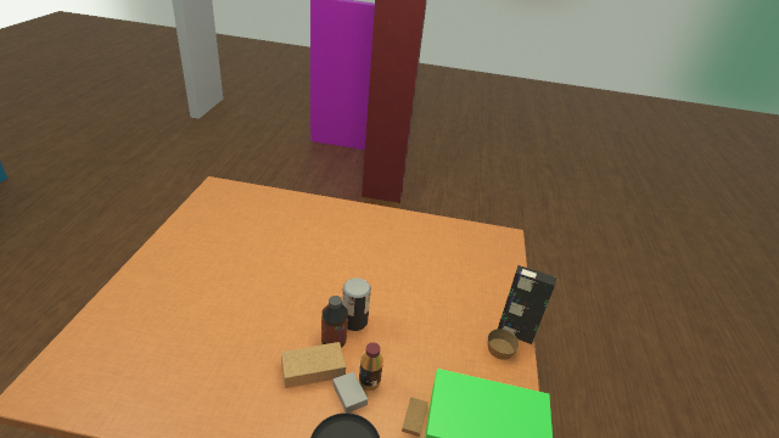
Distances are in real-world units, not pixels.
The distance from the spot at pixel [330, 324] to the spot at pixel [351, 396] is 161 millimeters.
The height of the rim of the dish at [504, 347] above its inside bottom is 28 millimeters.
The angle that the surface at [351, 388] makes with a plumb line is 90 degrees.
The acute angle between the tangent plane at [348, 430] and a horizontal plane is 0 degrees.
